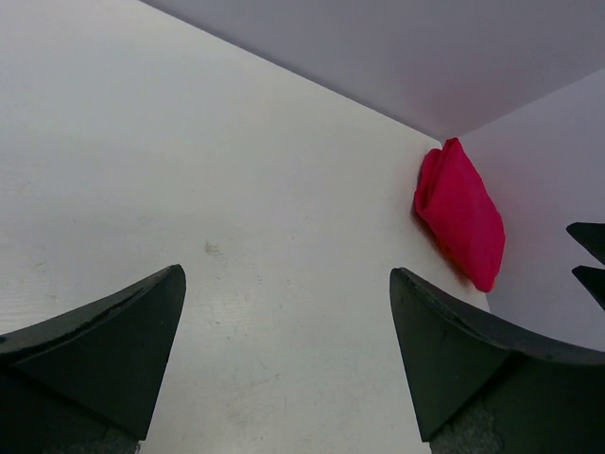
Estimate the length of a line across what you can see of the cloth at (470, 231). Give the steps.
Real span ≈ 25.5 cm
Endpoints: (426, 156), (496, 275)
Span in pixels = √((496 − 426)² + (275 − 156)²) = 138 px
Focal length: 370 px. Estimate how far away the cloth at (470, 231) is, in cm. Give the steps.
Depth = focal length × real span ÷ span in pixels = 370 × 25.5 ÷ 138 = 68.4 cm
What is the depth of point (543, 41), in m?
0.547
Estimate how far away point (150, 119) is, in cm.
33.9
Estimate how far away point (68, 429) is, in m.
0.076
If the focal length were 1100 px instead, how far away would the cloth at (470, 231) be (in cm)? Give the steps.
Depth = focal length × real span ÷ span in pixels = 1100 × 25.5 ÷ 138 = 203.3 cm
